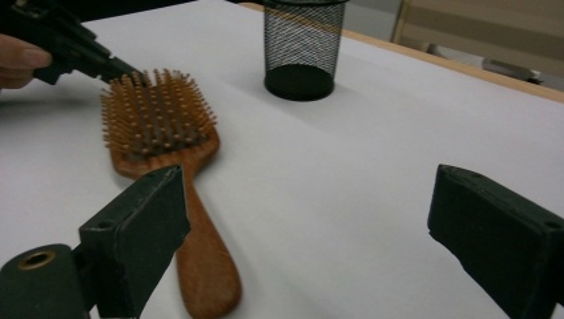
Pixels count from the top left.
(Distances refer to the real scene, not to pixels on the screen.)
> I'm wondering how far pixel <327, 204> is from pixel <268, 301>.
7.9 cm
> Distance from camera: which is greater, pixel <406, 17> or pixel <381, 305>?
pixel <406, 17>
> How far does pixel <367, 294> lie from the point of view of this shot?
15.9 cm
